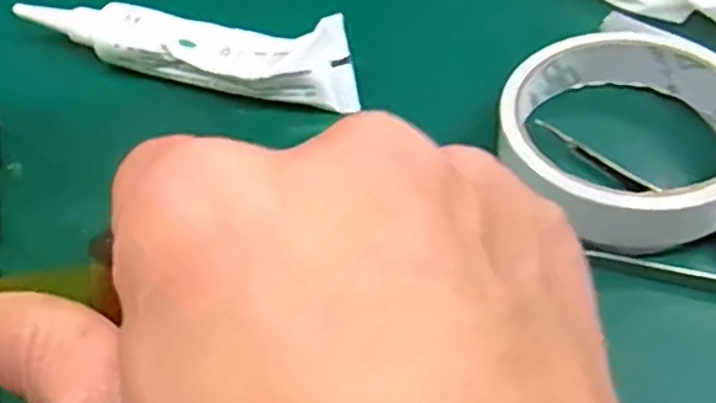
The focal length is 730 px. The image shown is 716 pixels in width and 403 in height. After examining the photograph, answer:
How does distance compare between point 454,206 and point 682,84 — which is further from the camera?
point 682,84

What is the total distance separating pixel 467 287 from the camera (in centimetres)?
10.6

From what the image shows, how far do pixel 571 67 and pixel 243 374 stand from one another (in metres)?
0.231

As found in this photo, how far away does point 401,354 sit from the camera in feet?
0.317

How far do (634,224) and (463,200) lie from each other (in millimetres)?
158

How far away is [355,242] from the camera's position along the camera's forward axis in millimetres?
100

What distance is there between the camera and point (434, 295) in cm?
10.2

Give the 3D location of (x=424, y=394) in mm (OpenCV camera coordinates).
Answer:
(9, 25, 95)

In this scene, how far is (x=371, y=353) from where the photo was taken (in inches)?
3.76

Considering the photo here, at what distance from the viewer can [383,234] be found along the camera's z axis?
0.334ft

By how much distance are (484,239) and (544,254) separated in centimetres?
1.7

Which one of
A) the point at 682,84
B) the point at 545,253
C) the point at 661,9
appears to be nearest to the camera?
the point at 545,253

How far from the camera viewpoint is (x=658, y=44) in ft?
0.909

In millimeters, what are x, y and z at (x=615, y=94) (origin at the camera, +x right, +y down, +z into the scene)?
(104, -43, 294)

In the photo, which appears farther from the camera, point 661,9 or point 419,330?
point 661,9

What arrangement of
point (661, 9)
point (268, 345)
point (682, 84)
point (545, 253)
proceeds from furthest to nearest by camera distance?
point (661, 9)
point (682, 84)
point (545, 253)
point (268, 345)

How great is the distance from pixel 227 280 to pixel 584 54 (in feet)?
0.746

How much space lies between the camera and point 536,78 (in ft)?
0.924

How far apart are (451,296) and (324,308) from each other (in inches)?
0.75

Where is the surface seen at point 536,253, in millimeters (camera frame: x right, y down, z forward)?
(30, 9, 123)

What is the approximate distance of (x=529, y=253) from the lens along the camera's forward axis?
12.1 cm

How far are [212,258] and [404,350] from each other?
2.8cm

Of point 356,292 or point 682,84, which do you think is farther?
point 682,84
